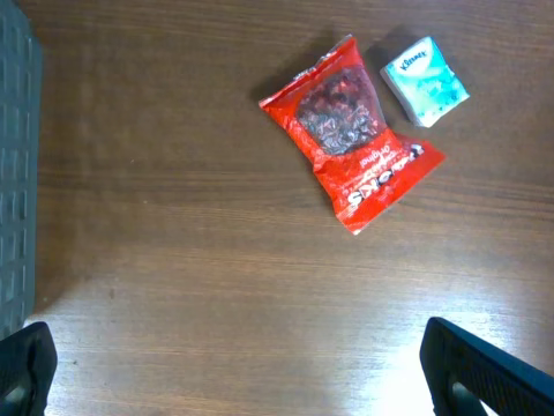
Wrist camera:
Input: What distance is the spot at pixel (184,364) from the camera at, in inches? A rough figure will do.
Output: Roughly 16 inches.
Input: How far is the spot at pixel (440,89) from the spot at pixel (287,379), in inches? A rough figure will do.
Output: 14 inches or so.
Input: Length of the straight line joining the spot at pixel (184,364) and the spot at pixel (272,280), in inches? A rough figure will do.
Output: I get 5 inches.
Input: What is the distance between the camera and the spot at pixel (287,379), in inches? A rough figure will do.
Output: Approximately 17 inches.
